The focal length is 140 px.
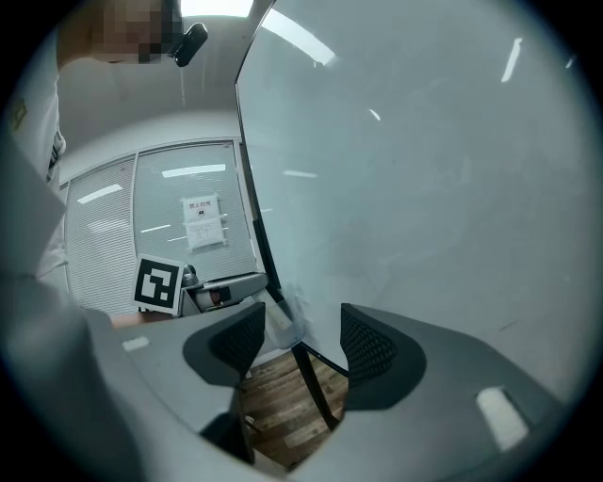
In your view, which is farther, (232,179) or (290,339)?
(232,179)

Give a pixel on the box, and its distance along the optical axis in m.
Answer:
(280, 326), 0.226 m

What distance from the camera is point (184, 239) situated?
3.316 ft

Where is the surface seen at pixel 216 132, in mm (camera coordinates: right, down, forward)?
(-960, -1204, 1238)

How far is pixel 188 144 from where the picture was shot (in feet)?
3.561

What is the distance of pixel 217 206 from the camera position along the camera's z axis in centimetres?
117.5

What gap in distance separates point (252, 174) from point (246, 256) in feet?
3.475

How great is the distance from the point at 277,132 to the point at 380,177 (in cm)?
18.9

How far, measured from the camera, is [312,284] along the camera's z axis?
0.692 ft

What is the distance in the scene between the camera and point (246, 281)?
0.191 metres

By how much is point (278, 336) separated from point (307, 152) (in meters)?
0.294

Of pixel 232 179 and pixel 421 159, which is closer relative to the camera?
pixel 421 159

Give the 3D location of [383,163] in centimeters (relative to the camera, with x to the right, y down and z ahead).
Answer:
(6.4, -5.9, 9.4)

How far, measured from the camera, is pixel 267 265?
1.084 ft

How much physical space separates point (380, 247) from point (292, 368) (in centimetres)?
146.7

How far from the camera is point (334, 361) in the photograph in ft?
0.682

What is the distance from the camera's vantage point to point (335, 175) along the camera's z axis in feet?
0.442

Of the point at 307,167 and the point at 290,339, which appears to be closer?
the point at 307,167
